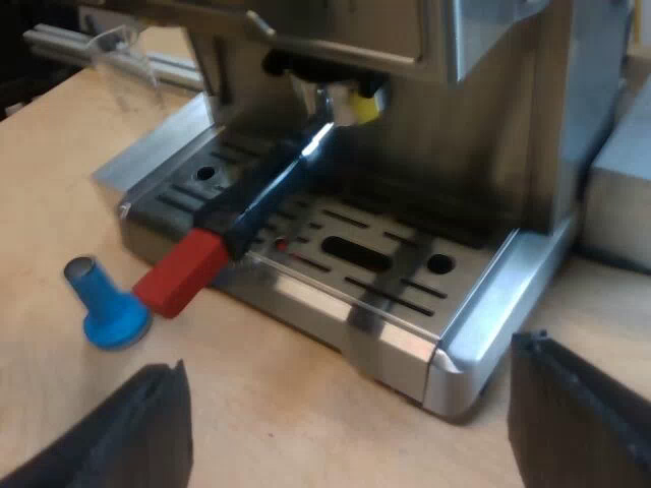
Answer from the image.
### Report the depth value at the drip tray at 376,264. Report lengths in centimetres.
Roughly 42.1 centimetres.

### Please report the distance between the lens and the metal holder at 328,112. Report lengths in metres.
Approximately 0.356 metres.

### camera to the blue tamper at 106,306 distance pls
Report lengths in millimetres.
Roughly 457 millimetres.

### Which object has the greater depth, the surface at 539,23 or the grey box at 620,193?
The grey box at 620,193 sits farther back.

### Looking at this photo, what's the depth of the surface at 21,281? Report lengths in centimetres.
About 54.5 centimetres.

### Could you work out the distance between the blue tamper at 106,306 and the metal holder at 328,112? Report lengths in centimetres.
roughly 22.6 centimetres

